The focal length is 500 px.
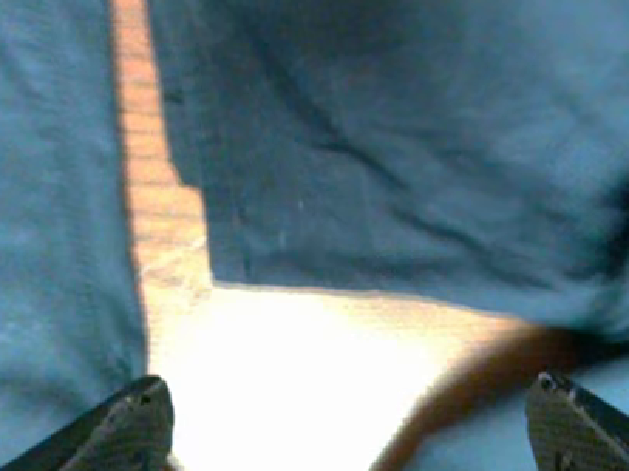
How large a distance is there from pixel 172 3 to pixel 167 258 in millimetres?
102

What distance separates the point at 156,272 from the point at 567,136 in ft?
0.59

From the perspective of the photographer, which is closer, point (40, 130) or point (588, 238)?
point (40, 130)

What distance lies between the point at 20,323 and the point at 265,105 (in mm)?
121

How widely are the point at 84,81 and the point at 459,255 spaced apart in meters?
0.16

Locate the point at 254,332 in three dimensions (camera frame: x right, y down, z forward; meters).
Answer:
(-0.024, 0.040, 0.211)

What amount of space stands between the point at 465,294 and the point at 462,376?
0.04 metres

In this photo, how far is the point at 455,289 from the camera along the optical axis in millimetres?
211

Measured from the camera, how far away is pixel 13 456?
7.39 inches

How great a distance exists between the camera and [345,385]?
0.21m

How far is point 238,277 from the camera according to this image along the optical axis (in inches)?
8.24

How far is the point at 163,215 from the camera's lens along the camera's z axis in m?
0.21

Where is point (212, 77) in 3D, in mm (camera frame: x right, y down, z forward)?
(-41, -63, 204)

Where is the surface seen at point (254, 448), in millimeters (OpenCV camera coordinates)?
(-25, 89, 214)

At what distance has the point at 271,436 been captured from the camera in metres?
0.21

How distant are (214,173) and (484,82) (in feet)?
0.39

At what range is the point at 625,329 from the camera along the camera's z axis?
21.2cm

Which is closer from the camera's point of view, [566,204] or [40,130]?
[40,130]

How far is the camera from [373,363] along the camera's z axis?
21.2cm

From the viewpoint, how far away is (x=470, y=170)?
0.21 m

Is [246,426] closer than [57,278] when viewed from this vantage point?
No
